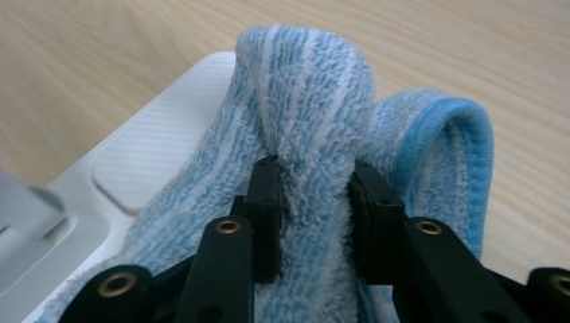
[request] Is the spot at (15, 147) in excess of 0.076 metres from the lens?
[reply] Yes
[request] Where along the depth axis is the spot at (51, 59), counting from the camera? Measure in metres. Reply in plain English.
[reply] Roughly 0.19 metres from the viewpoint.
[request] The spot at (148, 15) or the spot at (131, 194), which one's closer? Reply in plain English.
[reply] The spot at (131, 194) is nearer the lens.
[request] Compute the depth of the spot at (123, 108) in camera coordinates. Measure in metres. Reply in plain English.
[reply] Approximately 0.17 metres.
